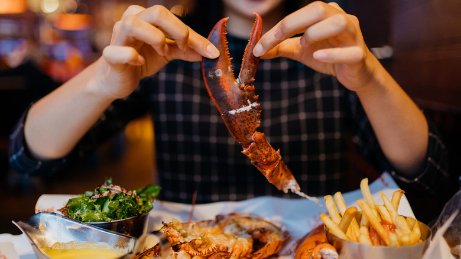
Operator: nearer the camera? the spot at (273, 119) or the spot at (328, 31)
Robot: spot at (328, 31)
Operator: Estimate the camera's range to the checkered shirt at (216, 154). Measure in inches. Just the number.
Robot: 21
Operator: How far off is the spot at (185, 177) from whoever took this picture? Measure in inches. Just the number.
Robot: 21
